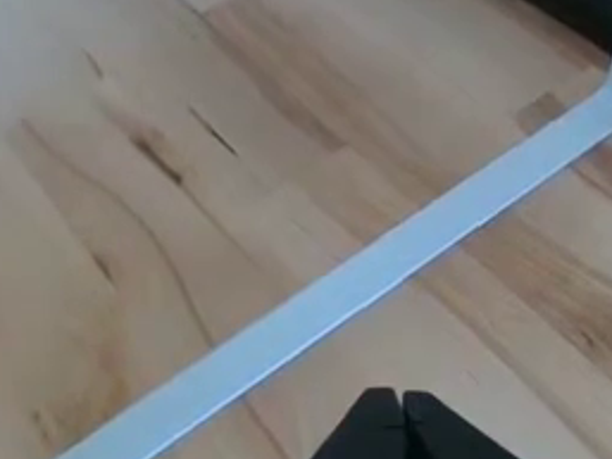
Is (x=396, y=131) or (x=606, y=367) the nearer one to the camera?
(x=606, y=367)

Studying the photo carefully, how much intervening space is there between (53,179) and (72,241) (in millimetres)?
29

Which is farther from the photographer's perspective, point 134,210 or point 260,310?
point 134,210

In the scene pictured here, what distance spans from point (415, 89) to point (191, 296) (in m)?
0.107

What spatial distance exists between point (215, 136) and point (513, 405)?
0.432 feet

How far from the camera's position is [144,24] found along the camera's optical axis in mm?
304

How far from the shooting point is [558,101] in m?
0.259

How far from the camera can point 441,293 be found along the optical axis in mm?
217

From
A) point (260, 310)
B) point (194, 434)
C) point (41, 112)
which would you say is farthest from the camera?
point (41, 112)

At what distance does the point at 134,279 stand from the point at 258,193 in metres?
0.047

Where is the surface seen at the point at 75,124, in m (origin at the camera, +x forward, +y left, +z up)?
(0.273, 0.080, 0.036)

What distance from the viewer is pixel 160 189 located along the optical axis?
25.1cm

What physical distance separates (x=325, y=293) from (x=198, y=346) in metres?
0.038

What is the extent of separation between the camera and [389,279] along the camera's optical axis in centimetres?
22.0

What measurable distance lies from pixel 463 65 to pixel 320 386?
0.434ft

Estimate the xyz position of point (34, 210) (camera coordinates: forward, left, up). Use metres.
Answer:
(0.250, 0.086, 0.006)

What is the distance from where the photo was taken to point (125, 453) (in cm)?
19.3

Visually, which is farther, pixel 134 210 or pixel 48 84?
pixel 48 84

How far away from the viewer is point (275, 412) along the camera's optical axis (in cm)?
19.8

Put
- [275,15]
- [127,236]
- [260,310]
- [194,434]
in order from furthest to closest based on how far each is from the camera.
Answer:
[275,15]
[127,236]
[260,310]
[194,434]

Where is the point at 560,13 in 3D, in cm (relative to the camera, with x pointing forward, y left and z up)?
(28.2, -9.2, 7.7)

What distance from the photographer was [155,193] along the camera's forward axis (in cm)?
24.9

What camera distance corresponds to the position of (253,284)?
0.737 ft
